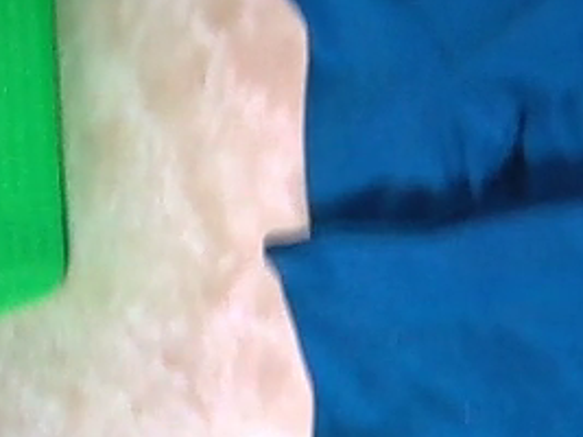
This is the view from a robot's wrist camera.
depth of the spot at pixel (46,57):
57.7 centimetres
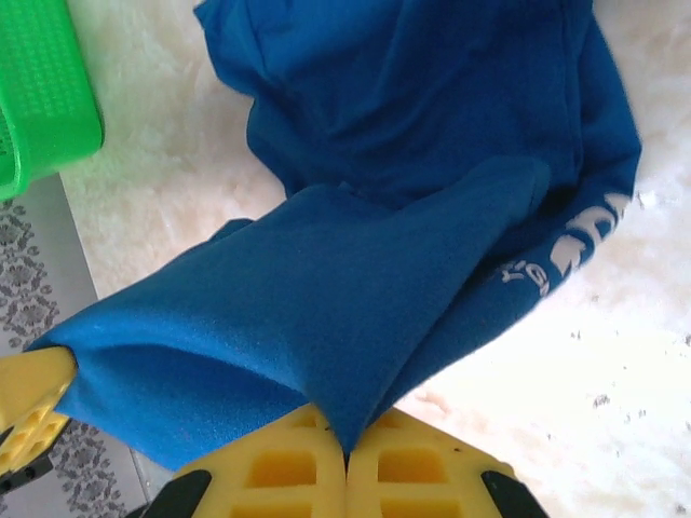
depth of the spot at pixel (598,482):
24.6 centimetres
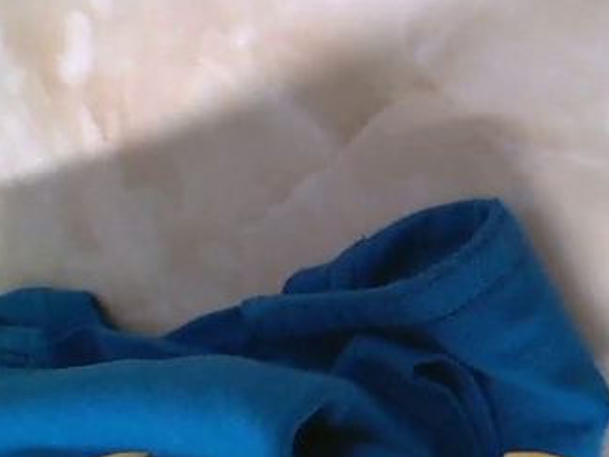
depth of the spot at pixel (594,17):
14.3 centimetres
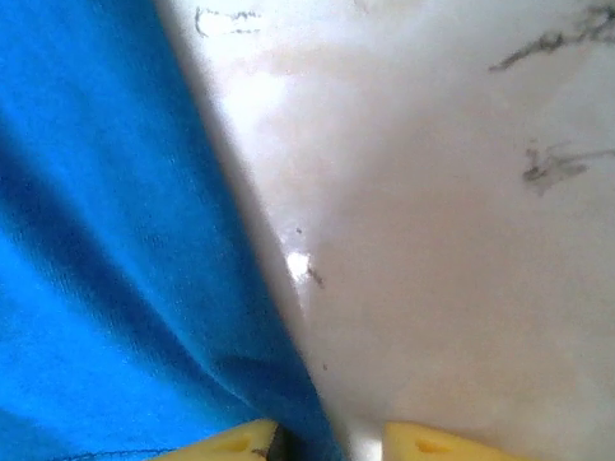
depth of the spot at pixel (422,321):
7.4 centimetres
